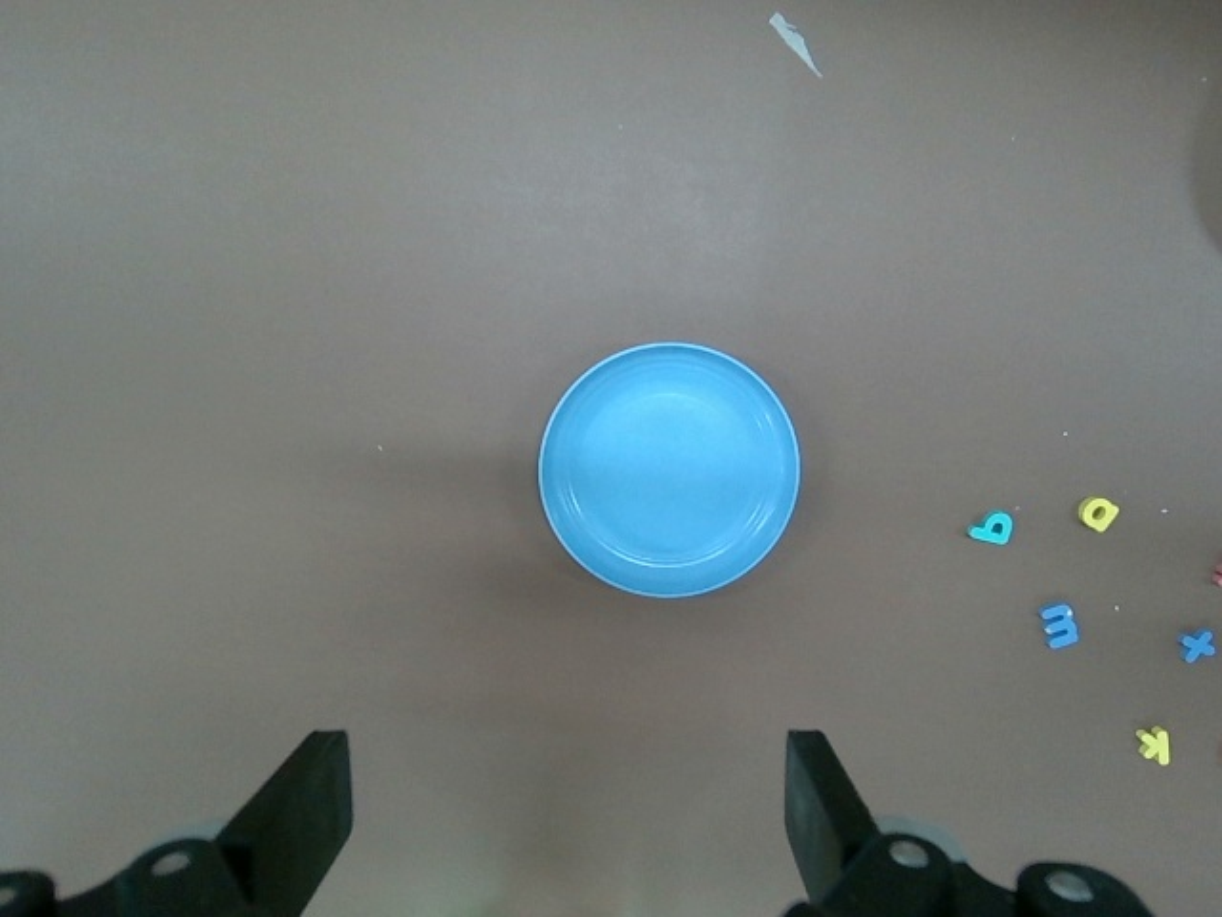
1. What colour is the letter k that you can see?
Yellow
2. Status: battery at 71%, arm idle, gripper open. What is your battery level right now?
My battery is at 71%.
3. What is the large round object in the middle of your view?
A plate
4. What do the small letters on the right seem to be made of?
They seem to be made of plastic or foam.
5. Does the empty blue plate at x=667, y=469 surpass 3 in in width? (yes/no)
Yes
